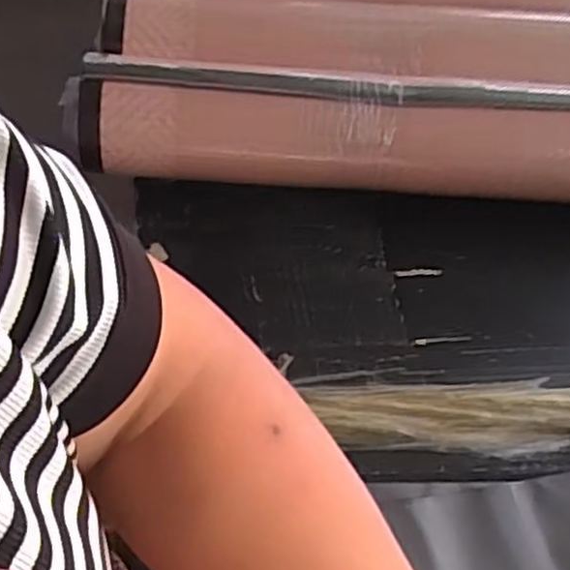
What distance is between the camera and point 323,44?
2.205 feet

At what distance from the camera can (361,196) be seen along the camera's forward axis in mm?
670

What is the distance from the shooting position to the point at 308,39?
673mm

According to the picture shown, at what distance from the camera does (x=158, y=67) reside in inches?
24.78

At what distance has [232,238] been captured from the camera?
0.643 m

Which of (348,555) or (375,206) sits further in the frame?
(375,206)

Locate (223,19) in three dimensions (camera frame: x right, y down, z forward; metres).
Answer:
(-0.058, -0.230, 0.681)

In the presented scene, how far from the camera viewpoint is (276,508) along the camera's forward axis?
290 millimetres

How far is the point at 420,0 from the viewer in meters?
0.721

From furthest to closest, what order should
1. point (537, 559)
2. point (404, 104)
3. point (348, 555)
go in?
point (404, 104) > point (537, 559) > point (348, 555)

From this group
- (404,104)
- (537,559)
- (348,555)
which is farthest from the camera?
(404,104)

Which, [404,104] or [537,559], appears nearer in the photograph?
[537,559]

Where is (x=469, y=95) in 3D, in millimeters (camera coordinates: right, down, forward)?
(141, -146, 632)

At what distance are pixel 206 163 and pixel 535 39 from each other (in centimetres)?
30.9

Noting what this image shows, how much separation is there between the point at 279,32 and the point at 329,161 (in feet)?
0.408

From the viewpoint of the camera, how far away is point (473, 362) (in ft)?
1.966

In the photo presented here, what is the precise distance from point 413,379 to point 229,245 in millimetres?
187

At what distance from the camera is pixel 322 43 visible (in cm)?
67.2

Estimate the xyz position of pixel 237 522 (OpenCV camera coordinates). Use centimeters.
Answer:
(-1.9, 9.3, 28.3)

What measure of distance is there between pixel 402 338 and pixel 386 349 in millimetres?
18

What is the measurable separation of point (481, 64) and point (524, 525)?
0.396 meters
